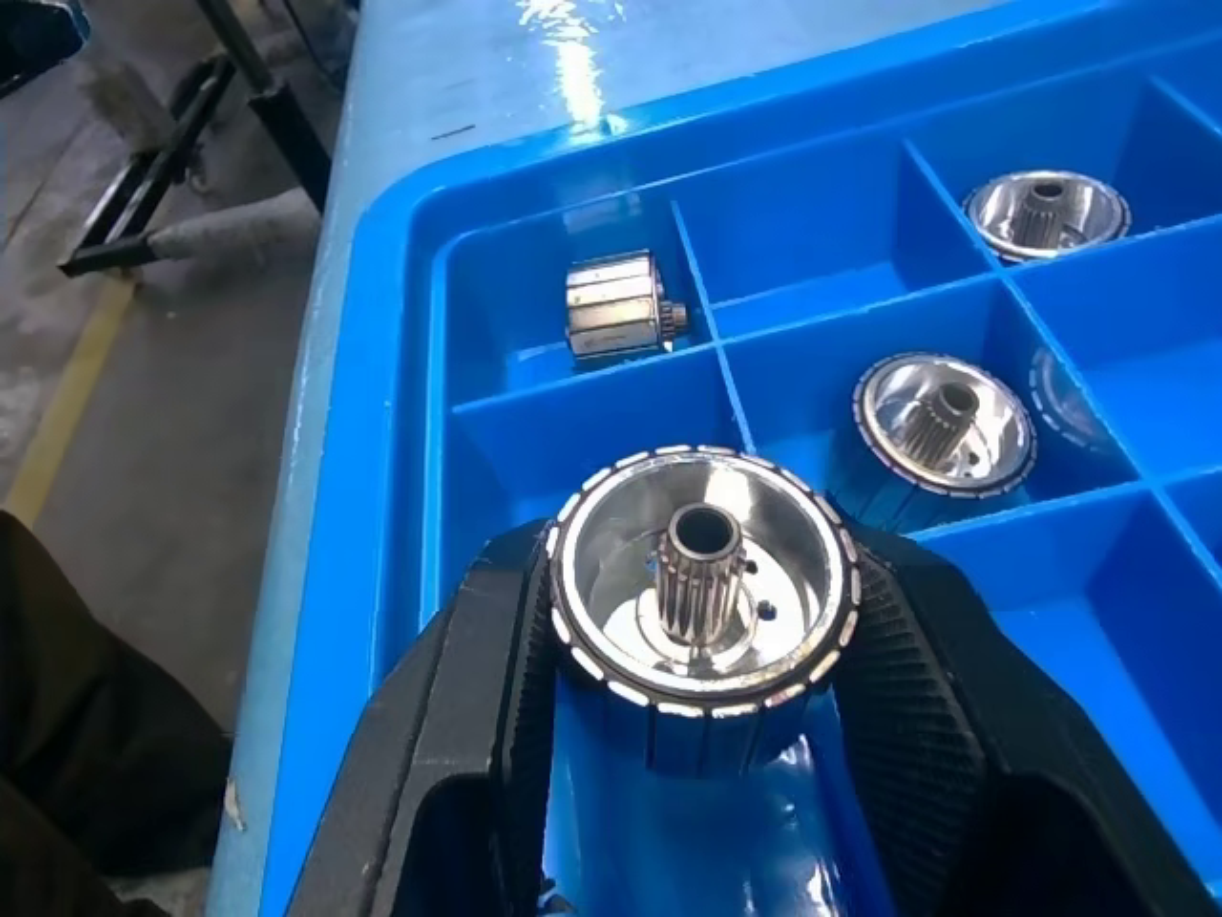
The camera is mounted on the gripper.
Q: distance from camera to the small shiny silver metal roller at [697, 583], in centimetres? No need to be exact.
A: It's 8 centimetres away.
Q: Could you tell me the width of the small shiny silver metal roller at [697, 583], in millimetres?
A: Around 33 millimetres across.
